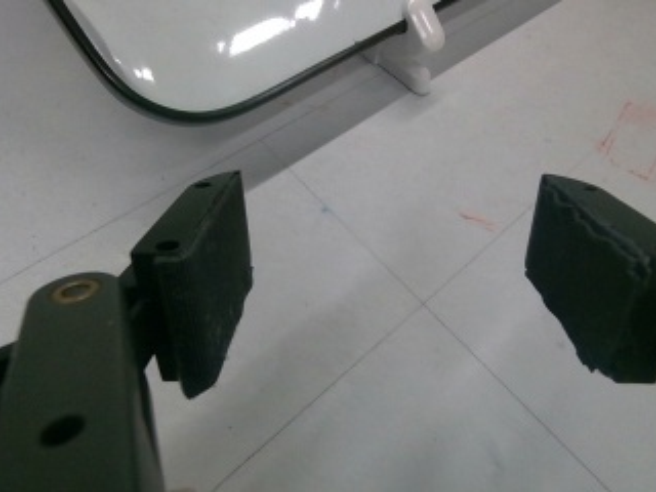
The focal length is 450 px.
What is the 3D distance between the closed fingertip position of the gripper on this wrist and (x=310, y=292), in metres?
0.05

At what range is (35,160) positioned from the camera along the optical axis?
177mm

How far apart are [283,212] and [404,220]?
0.04 m

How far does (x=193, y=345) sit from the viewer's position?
0.08m

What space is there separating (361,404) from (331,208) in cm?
7.1

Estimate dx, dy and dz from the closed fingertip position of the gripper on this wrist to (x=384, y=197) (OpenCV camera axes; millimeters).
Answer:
(8, -14, 63)

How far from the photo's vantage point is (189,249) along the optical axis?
0.08 m

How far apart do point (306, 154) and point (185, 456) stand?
0.11 metres

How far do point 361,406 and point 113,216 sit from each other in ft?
0.36

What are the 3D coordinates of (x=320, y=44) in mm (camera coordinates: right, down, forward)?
(-2, -72, 159)

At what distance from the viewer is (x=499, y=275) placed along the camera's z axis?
0.507ft

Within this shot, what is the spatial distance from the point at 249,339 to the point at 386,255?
0.06 metres

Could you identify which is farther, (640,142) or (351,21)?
(640,142)

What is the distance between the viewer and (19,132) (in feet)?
0.60

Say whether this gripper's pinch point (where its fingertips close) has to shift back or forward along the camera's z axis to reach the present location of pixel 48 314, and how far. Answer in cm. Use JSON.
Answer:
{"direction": "back", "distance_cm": 3.6}

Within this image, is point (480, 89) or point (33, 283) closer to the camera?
point (33, 283)

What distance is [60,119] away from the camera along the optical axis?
187 millimetres

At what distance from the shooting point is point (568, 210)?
0.09 m

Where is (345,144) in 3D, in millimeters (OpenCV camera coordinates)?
(7, -41, 182)

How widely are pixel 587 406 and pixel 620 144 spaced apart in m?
0.12

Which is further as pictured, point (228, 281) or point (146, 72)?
point (146, 72)

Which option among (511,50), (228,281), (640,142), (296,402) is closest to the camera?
(228,281)

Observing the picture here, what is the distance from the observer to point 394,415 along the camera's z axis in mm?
130

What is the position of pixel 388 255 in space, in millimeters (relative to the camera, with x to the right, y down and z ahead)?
(22, 3, 157)

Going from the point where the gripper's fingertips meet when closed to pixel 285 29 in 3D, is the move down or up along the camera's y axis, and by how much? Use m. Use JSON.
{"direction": "up", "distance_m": 0.070}

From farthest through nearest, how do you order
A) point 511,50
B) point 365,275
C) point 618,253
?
1. point 511,50
2. point 365,275
3. point 618,253

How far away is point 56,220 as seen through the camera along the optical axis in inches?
6.43
